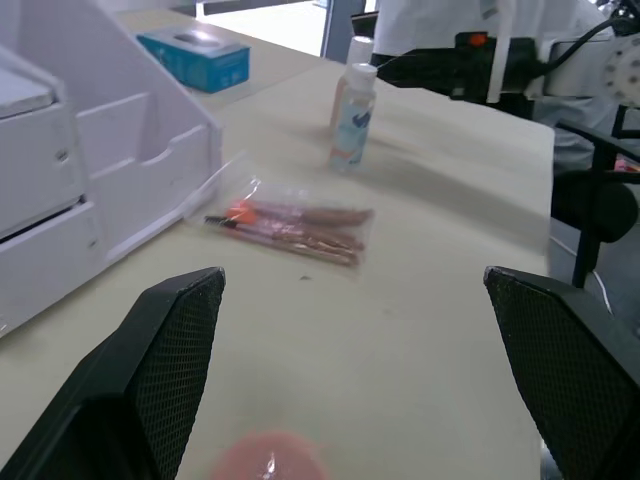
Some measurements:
**For this image, is the camera closer to the surface at <577, 91> or not, when compared with the surface at <211, 237>?**
no

**At what distance from the camera does the surface at <300, 268> appear in mm? Answer in a sentence.**
The distance between the lens and the surface at <300, 268> is 286 millimetres.

**How far is the surface at <164, 208> located from the surface at <313, 167> in mm? Answer in a sentence.**
The vector from the surface at <164, 208> to the surface at <313, 167> has a length of 175 millimetres.

**Depth-wise, the surface at <197, 235> or the surface at <161, 412>: which comes first? Answer in a sentence.**
When the surface at <197, 235> and the surface at <161, 412> are compared by distance to the camera, the closer is the surface at <161, 412>.

**What's the camera's distance to the surface at <313, 167> in mm? Answer in a sentence.**
Measured from the camera, the surface at <313, 167> is 405 millimetres away.

**Quick one: depth of the surface at <164, 208> in mm? Answer in a sentence.**
Seen from the camera, the surface at <164, 208> lies at a depth of 273 millimetres.

**dist the surface at <211, 237> to the surface at <577, 91> in mm? Reply in plain English.**
Straight-line distance, the surface at <211, 237> to the surface at <577, 91>: 346 millimetres.

